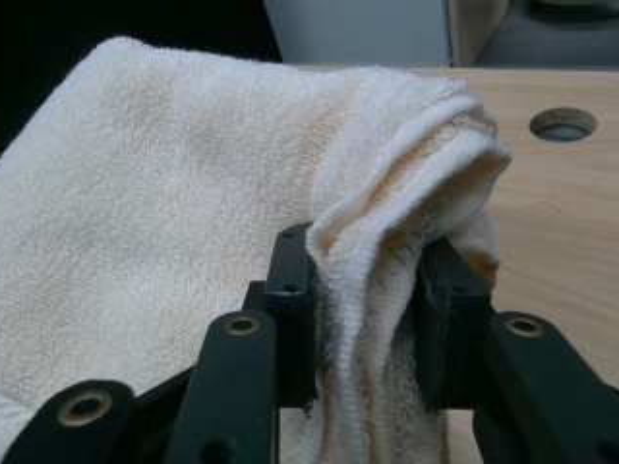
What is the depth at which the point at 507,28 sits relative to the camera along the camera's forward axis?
1.610 meters

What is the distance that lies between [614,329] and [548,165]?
14.2 cm

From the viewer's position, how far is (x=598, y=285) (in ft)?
0.789

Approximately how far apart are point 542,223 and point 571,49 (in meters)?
1.457

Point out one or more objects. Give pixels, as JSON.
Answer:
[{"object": "folded layers", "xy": [366, 281]}]

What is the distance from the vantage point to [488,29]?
1.565 meters

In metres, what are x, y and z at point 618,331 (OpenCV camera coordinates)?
(0.166, 0.054, 0.220)

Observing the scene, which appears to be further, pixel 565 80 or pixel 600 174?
pixel 565 80

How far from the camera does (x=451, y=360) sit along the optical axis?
7.3 cm

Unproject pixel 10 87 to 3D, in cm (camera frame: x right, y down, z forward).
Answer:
(-69.2, -33.5, 98.6)

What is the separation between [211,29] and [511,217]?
4.105ft

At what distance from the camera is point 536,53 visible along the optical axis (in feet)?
4.718

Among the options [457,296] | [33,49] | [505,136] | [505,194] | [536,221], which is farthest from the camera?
[33,49]

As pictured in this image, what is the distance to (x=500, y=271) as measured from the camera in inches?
10.49

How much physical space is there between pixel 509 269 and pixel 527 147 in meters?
0.126

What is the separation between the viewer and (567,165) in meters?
0.309

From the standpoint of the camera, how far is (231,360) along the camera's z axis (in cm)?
6.1

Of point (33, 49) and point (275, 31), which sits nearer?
point (33, 49)
